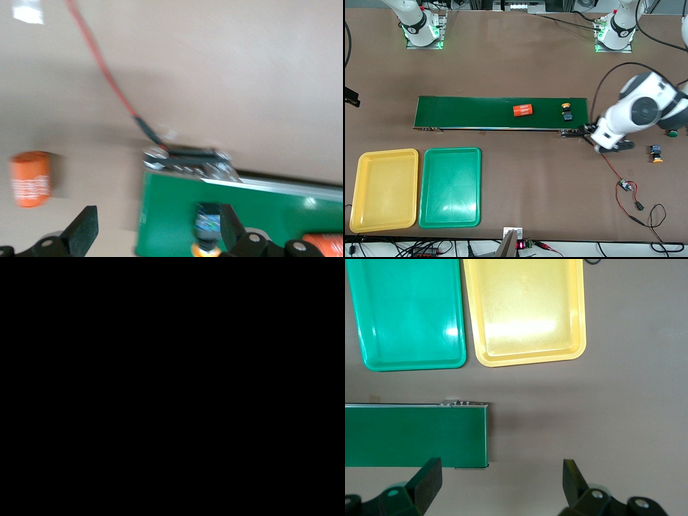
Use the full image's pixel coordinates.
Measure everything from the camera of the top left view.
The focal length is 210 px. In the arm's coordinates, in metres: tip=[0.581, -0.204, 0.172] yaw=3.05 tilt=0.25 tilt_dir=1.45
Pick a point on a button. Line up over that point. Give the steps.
Button: at (208, 227)
Where the gripper would land: (167, 133)
Error right in the image ≈ 0.059 m
Error up in the image ≈ -0.120 m
Image right, in the arm's axes = (cos(yaw), sin(yaw)) = (cos(3.05), sin(3.05)) = (-0.996, 0.091)
Image up, in the arm's axes = (-sin(yaw), cos(yaw)) = (-0.091, -0.996)
Move = error right * image right + error up * image up = 0.059 * (-0.996, 0.091) + (-0.120) * (-0.091, -0.996) = (-0.048, 0.125) m
Goal = tip + move = (0.581, -0.204) + (-0.048, 0.125) = (0.533, -0.079) m
Length of the move = sqrt((-0.048)^2 + 0.125^2) = 0.134 m
Lined up before the move (within 0.02 m)? 0.134 >= 0.02, so no
